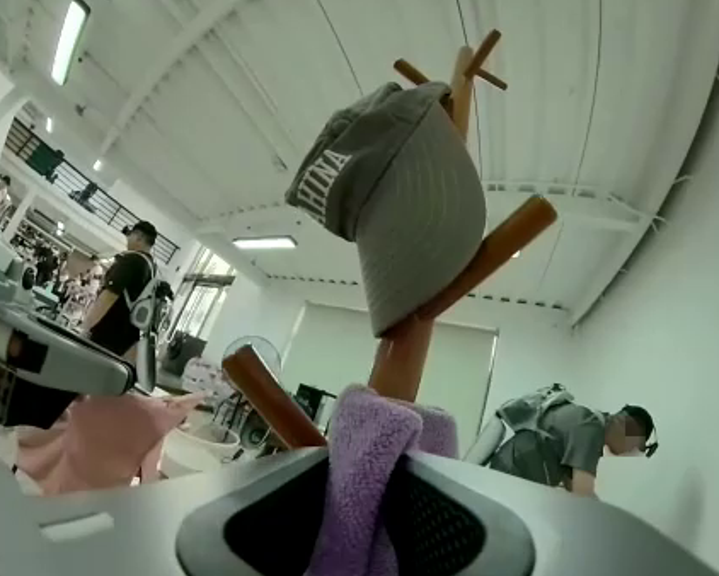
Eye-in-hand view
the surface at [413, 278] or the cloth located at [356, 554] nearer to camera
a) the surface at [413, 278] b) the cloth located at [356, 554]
b) the cloth located at [356, 554]

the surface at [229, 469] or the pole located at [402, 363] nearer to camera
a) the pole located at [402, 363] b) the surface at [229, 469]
b) the surface at [229, 469]

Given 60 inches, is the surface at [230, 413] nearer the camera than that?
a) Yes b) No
b) No

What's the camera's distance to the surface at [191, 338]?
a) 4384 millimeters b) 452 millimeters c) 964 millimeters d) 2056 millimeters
a) 4384 millimeters

